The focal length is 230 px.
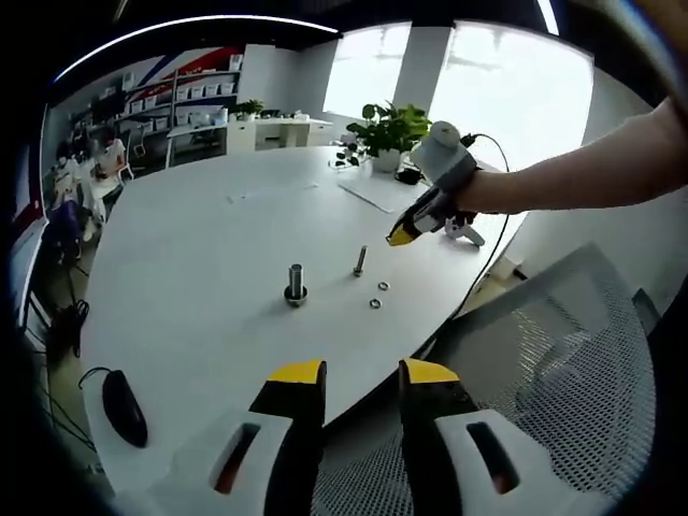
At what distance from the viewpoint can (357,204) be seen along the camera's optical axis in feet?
2.209

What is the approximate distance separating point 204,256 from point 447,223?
632 mm

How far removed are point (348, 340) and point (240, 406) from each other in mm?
177

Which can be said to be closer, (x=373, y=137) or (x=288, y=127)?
(x=373, y=137)

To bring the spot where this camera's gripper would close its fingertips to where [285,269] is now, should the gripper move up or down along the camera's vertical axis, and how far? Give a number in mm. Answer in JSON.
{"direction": "up", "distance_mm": 36}

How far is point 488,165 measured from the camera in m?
2.167

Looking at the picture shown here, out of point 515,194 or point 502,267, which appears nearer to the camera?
point 515,194

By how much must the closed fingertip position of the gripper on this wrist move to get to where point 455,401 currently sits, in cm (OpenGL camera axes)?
(3.9, -0.3, 5.5)

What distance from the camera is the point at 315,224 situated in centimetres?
54.0

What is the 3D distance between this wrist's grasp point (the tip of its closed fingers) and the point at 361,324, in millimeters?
218

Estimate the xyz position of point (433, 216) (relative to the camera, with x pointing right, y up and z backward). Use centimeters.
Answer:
(9.8, 5.9, -28.8)

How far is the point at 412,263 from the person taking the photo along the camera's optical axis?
0.487 metres

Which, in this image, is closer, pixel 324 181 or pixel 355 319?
pixel 355 319

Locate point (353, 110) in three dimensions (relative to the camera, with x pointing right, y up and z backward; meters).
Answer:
(-0.122, 2.662, -3.375)

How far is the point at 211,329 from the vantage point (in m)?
0.267

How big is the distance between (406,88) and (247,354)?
3296mm

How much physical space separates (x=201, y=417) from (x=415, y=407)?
10.39 inches

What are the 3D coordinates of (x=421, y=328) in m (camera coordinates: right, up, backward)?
(0.101, -0.109, -0.350)

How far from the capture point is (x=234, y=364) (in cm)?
24.0

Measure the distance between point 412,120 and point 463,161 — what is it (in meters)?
0.838

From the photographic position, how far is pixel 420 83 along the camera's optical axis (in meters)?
2.192

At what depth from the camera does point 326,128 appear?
10.654ft

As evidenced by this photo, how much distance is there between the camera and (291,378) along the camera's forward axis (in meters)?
0.086

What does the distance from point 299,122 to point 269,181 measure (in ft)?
10.096

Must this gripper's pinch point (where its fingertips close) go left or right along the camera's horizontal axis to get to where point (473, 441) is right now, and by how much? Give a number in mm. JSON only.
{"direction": "right", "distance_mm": 37}

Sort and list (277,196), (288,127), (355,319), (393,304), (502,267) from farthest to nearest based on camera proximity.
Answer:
(288,127) > (502,267) > (277,196) > (393,304) > (355,319)

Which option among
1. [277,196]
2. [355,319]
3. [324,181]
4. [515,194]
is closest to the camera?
[515,194]
